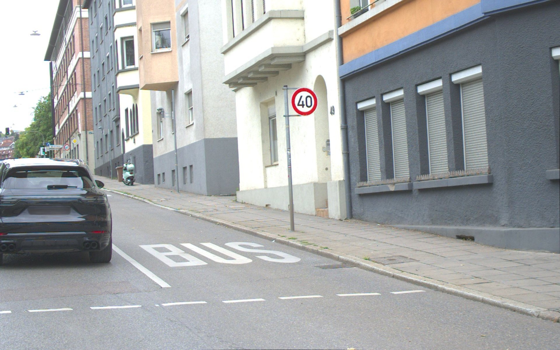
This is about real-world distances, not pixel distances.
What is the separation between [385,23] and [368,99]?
6.18ft

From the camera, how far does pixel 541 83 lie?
1470 cm

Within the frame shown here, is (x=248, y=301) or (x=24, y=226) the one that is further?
(x=24, y=226)

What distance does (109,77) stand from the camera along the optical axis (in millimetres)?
76427

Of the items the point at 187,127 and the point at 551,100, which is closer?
the point at 551,100

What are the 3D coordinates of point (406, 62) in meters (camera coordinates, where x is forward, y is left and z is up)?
(19.30, -2.48, 2.10)

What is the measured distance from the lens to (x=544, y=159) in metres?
14.7

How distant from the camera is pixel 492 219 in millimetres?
16115

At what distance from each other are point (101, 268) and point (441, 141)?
22.3ft

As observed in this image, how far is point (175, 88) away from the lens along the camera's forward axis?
4350cm

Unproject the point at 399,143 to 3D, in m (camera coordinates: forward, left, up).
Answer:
(20.29, -2.46, 0.58)

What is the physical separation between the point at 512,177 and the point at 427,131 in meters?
3.35

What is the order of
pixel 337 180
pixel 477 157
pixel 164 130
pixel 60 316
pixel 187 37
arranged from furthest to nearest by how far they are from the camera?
1. pixel 164 130
2. pixel 187 37
3. pixel 337 180
4. pixel 477 157
5. pixel 60 316

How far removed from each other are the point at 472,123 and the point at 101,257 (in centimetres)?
663

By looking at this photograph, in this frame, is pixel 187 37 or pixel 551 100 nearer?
pixel 551 100

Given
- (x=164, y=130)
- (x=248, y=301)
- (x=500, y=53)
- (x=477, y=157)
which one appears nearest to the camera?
(x=248, y=301)

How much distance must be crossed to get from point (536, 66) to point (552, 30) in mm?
579

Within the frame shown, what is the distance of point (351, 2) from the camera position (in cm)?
2234

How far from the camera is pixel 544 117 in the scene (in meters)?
14.7

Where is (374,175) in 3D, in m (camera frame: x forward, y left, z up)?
(21.63, -2.09, -0.09)

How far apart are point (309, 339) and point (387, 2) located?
12348 mm

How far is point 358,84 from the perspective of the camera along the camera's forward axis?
2211 centimetres

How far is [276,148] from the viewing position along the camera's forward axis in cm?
2920
